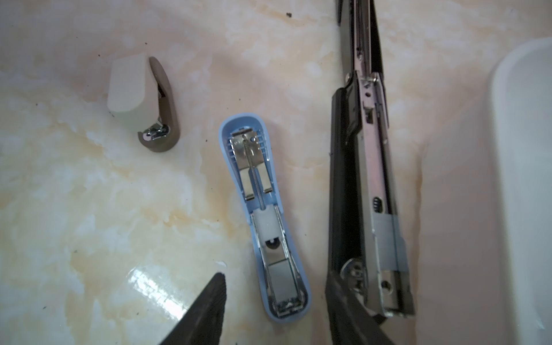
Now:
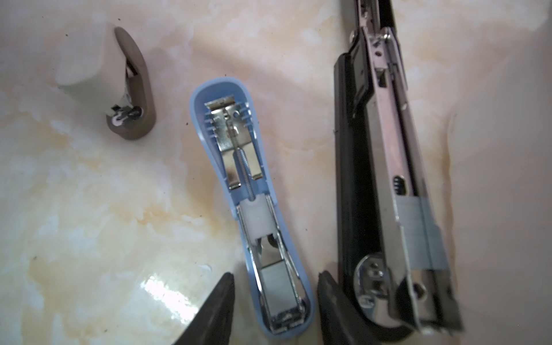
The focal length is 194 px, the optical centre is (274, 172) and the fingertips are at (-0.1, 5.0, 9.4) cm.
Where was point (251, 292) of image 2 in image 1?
[260, 285]
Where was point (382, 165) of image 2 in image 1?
[365, 187]
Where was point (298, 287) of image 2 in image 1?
[298, 281]
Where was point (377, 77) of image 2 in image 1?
[366, 114]
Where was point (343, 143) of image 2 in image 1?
[336, 164]
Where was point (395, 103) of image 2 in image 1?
[379, 137]
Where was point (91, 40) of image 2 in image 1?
[134, 73]
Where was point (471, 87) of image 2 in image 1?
[444, 120]
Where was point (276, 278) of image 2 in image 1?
[281, 273]
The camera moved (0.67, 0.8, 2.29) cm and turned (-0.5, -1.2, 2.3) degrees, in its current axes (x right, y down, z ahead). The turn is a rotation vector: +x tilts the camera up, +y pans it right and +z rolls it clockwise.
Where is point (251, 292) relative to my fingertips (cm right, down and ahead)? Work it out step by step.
Match in image 1: (260, 285)
Lens distortion: small, but non-square pixels can throw off triangulation
Depth by eye ≈ 8.8 cm
Right of the camera ≈ -1.0 cm
Down from the camera ≈ 5.1 cm
From the fingertips = (right, down, depth) − fingertips = (-1.0, 5.1, 8.8) − (-0.1, 5.0, 9.4) = (-0.9, 0.1, -0.6) cm
Between the fingers? yes
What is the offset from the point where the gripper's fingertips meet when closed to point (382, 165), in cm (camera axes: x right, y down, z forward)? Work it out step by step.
Match in image 1: (365, 187)
Lens distortion: small, but non-square pixels can throw off triangulation
Depth by eye ≈ 8.7 cm
Right of the camera = (x − centre x) × depth / focal length = (382 − 274) × 8.7 / 194 = 4.8 cm
Down from the camera = (y − centre y) × depth / focal length = (165 − 172) × 8.7 / 194 = -0.3 cm
From the fingertips = (right, down, depth) − fingertips = (4.8, -0.3, 8.7) − (-0.1, 5.0, 9.4) = (4.9, -5.3, -0.7) cm
Between the fingers? no
